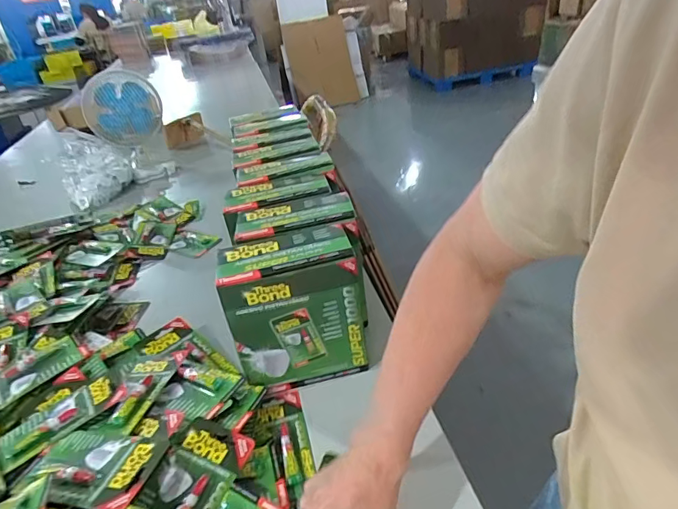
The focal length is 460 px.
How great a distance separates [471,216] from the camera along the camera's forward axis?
1.248 ft

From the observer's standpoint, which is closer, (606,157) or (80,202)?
(606,157)

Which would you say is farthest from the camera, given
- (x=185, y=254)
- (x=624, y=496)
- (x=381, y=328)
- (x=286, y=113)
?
(x=381, y=328)

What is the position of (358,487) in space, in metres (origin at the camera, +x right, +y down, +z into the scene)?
(0.017, 0.205, 0.404)

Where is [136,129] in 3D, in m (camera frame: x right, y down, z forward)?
(-0.617, -0.381, 1.399)

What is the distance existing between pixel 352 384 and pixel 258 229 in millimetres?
256

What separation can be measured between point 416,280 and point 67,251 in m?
0.86

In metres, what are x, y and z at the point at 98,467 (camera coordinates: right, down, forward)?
(-0.261, 0.231, 0.499)

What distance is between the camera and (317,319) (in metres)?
0.59

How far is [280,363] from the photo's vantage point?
62.1 centimetres

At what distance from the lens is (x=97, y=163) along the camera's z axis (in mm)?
1285

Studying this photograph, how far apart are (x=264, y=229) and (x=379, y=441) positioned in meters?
0.34

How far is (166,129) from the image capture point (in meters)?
1.49

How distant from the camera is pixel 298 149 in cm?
88.3

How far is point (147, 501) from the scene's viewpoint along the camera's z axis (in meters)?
0.48

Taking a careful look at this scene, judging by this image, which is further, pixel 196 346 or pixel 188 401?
pixel 196 346

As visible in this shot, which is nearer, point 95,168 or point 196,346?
point 196,346

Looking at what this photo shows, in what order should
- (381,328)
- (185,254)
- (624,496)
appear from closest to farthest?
(624,496) → (185,254) → (381,328)

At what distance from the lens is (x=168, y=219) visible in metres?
1.12

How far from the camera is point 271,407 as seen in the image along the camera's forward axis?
63.1 centimetres

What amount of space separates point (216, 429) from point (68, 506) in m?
0.16

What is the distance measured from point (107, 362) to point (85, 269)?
32.4 centimetres

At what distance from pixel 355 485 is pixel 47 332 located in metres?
0.59
